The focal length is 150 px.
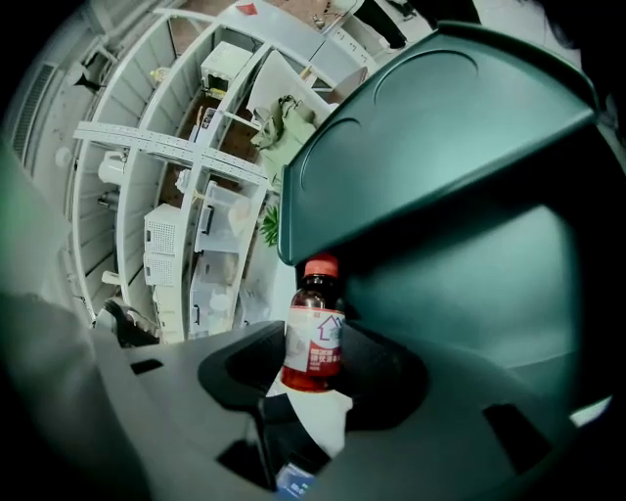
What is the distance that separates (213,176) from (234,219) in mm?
305

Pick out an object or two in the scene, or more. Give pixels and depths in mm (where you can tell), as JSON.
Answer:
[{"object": "green lid", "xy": [460, 128]}, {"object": "small bottle", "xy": [314, 337], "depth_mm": 90}]

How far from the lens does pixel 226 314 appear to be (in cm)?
99.5

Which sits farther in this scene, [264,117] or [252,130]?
[252,130]

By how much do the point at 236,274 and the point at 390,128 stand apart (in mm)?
1105

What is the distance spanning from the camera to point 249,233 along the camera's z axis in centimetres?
94.6

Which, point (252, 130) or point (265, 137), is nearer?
point (265, 137)

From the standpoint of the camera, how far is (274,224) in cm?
19.1

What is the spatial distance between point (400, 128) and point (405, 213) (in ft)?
0.192

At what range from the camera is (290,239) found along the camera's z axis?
0.478 ft

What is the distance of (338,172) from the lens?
0.364ft

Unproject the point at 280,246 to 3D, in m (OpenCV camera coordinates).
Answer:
(-0.031, -0.001, 0.139)

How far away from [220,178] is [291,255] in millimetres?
965

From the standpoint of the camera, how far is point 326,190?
12.0 cm

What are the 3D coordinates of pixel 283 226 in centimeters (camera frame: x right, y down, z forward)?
(-3.1, -2.1, 14.8)

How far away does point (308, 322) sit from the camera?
9.3 centimetres

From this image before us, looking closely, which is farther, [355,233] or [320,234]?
[320,234]

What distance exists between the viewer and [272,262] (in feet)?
5.098
